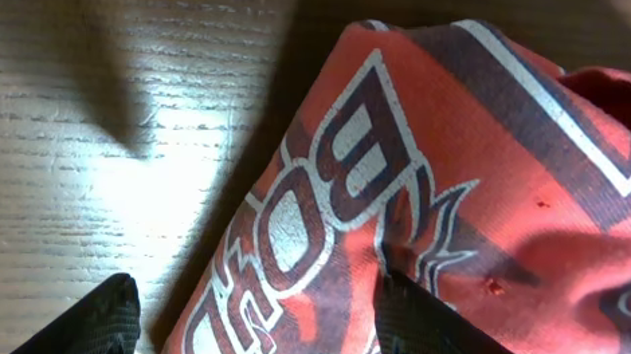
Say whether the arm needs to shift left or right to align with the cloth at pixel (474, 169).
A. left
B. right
B. right
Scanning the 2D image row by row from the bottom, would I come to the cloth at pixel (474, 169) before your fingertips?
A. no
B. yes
A. no
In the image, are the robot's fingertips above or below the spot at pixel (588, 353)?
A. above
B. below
A. above
